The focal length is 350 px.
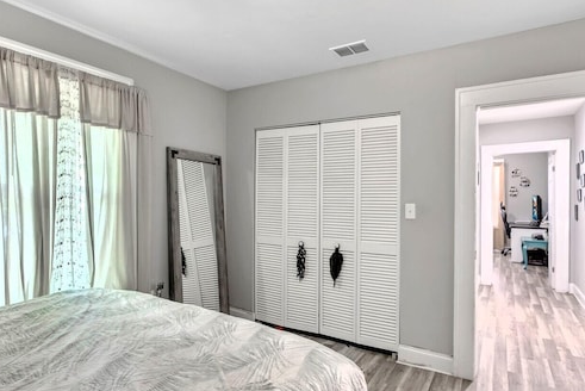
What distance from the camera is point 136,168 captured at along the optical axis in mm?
2849

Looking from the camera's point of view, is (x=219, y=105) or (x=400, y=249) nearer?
(x=400, y=249)

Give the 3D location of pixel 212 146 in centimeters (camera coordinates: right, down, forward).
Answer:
(-84, -52, 373)

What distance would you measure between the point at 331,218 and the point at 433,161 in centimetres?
103

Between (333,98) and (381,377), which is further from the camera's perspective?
(333,98)

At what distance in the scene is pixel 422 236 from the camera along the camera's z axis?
277 cm

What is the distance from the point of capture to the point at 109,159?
2657mm

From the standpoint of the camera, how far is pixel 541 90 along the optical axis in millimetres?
2331

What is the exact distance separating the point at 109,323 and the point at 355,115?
244 cm

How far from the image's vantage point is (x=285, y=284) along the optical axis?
352cm

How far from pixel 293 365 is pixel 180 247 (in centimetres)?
217

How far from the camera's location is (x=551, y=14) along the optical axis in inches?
87.5

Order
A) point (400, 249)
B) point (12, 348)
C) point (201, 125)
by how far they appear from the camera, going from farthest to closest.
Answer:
point (201, 125)
point (400, 249)
point (12, 348)

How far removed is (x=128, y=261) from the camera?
2.71 meters

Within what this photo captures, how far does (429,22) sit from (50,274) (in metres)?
3.02

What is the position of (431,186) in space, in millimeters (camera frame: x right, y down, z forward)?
(1114, -68, 2751)

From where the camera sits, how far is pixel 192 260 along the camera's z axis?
3392 millimetres

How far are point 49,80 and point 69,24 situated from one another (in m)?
0.47

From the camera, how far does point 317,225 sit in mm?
3342

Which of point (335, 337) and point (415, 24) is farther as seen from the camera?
point (335, 337)

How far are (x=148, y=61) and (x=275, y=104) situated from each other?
1.21 meters

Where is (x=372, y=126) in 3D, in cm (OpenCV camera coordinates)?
(70, -60, 306)

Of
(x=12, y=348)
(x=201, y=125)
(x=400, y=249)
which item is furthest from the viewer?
(x=201, y=125)
